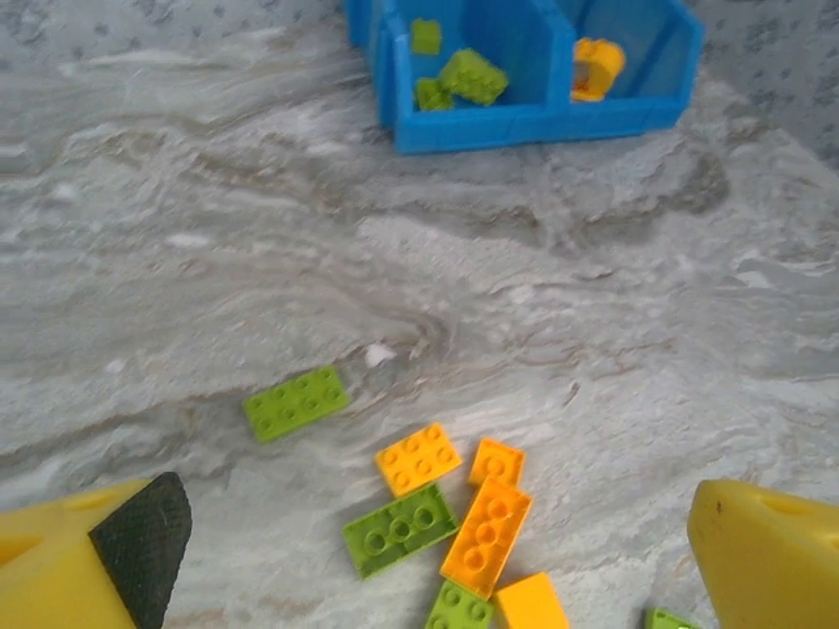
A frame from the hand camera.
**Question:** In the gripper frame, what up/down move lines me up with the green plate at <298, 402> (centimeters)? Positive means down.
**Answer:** 12.9

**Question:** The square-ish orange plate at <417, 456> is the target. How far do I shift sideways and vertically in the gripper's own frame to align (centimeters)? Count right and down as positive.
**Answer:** (-0.9, 15.1)

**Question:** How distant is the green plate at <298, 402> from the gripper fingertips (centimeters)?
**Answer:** 26.6

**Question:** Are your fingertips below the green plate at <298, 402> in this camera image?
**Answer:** yes

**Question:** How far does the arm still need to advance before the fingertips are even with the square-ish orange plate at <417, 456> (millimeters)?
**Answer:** 188

